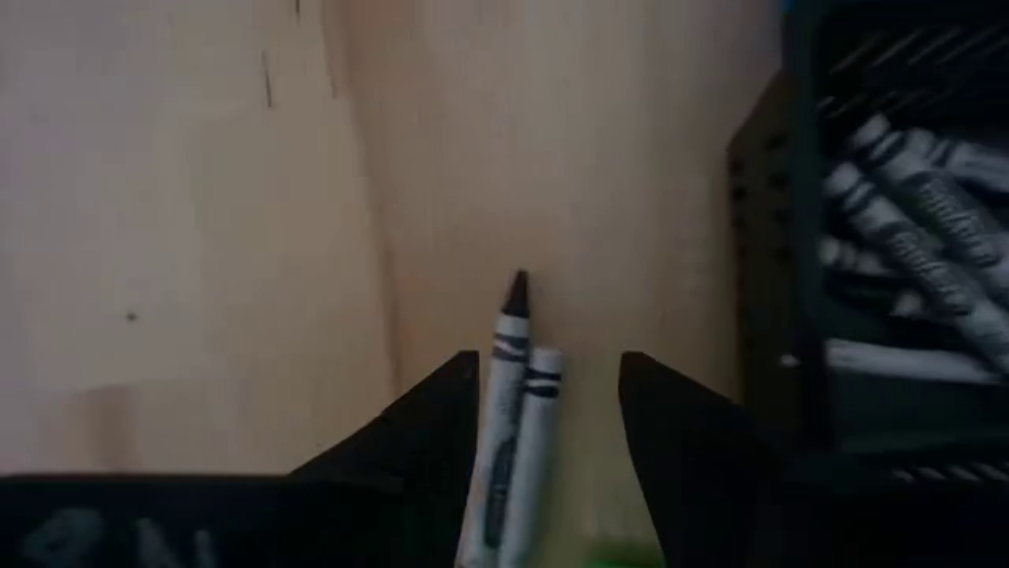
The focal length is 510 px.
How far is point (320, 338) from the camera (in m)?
0.133
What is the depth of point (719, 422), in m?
0.073
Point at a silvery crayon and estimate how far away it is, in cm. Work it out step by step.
Position in the image: (923, 188)
Opposite edges: (923, 228), (962, 188)
Span in pixels = √((962 - 923)² + (228 - 188)²) = 56 px
Actual span ≈ 1.3 cm
Depth = focal length × actual span / span in pixels = 510 × 1.3 / 56 = 11.8 cm
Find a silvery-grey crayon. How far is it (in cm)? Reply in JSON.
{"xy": [538, 425], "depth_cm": 12.8}
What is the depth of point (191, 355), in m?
0.132
